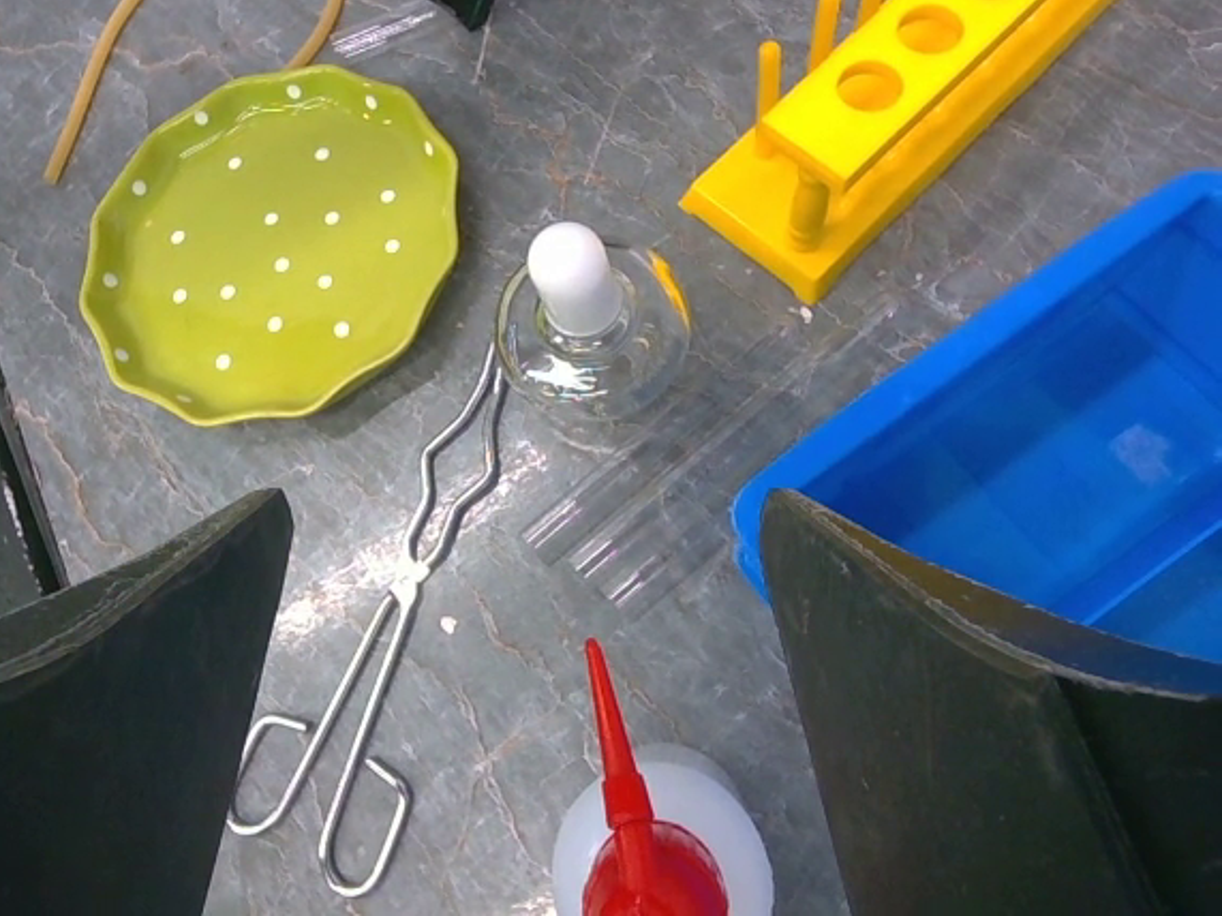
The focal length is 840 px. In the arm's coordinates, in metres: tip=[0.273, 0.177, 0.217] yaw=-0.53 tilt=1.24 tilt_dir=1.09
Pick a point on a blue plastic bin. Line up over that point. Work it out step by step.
Blue plastic bin: at (1039, 456)
Going straight down, the gripper lands at: (607, 637)
Offset right in the picture ≈ 0.172 m
Offset up in the picture ≈ 0.063 m
Picture right, in the arm's axes = (cos(yaw), sin(yaw)) = (cos(-0.53), sin(-0.53)) = (0.863, -0.506)
Picture up, in the arm's axes = (-sin(yaw), cos(yaw)) = (0.506, 0.863)
Move = offset right × picture right + offset up × picture up = 0.172 × (0.863, -0.506) + 0.063 × (0.506, 0.863) = (0.180, -0.033) m
Goal = tip + move = (0.273, 0.177) + (0.180, -0.033) = (0.453, 0.144) m
Length of the move = √(0.180² + (-0.033)²) = 0.183 m
Already lined up (within 0.02 m)? 0.183 ≥ 0.02, so no
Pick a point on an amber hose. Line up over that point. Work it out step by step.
Amber hose: at (326, 28)
Going straight down, the gripper lands at: (607, 637)
Offset right in the picture ≈ -0.142 m
Offset up in the picture ≈ 0.332 m
Picture right, in the arm's axes = (cos(yaw), sin(yaw)) = (cos(-0.53), sin(-0.53)) = (0.863, -0.506)
Picture up, in the arm's axes = (-sin(yaw), cos(yaw)) = (0.506, 0.863)
Move = offset right × picture right + offset up × picture up = -0.142 × (0.863, -0.506) + 0.332 × (0.506, 0.863) = (0.045, 0.358) m
Goal = tip + move = (0.273, 0.177) + (0.045, 0.358) = (0.318, 0.535) m
Length of the move = √(0.045² + 0.358²) = 0.361 m
Already lined up (within 0.02 m)? 0.361 ≥ 0.02, so no
